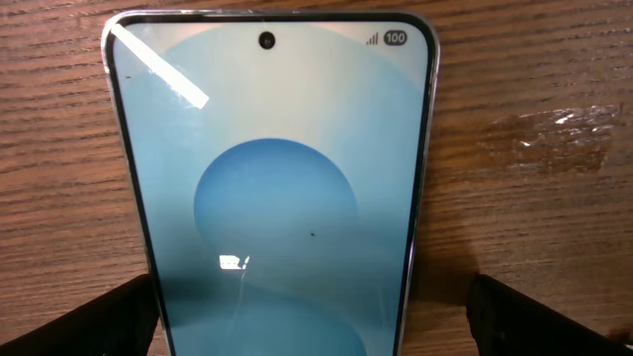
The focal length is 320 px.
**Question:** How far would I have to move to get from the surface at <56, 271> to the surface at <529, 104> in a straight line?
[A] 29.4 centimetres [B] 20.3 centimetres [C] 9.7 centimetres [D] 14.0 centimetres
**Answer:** D

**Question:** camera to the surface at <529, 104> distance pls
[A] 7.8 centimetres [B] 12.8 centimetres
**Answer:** A

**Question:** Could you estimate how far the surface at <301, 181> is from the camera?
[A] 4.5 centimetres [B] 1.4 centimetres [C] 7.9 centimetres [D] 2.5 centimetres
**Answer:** C

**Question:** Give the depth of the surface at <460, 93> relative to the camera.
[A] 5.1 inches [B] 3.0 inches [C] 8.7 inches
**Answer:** B

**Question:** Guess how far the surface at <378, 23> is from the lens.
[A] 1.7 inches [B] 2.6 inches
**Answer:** B

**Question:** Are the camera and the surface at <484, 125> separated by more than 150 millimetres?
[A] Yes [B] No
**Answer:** B

